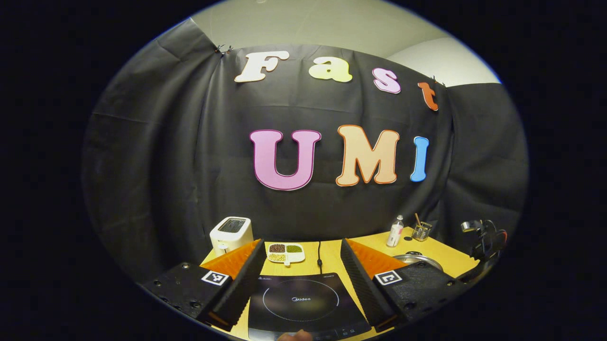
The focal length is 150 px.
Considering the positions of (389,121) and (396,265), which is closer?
(396,265)

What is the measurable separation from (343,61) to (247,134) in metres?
0.695

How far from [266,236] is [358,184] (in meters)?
0.534

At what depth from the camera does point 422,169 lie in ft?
2.288

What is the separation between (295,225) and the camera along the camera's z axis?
0.688 metres

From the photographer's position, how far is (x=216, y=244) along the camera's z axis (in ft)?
1.311

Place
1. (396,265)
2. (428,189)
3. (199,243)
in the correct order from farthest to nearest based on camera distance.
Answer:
(428,189) → (199,243) → (396,265)

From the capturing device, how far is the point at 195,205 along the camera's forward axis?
0.597 meters

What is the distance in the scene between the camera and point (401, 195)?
0.722 metres

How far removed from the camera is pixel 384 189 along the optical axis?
0.703 m

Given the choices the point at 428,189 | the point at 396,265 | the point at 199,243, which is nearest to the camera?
the point at 396,265

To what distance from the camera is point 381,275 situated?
0.062 meters

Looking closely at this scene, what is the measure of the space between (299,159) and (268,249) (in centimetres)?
47.7

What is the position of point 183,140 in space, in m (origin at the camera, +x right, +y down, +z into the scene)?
(-0.572, -0.176, 0.538)

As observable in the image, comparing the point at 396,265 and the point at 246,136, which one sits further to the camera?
the point at 246,136

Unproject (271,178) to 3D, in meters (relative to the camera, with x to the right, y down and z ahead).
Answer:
(-0.142, 0.027, 0.653)

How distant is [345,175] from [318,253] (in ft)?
1.375

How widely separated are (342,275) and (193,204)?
2.468ft

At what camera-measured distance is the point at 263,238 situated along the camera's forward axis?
685 millimetres

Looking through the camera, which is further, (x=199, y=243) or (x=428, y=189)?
(x=428, y=189)

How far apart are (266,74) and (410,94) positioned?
85.2cm

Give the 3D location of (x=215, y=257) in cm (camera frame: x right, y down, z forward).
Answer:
(-36.7, 39.7, 45.2)

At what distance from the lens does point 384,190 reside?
704 mm
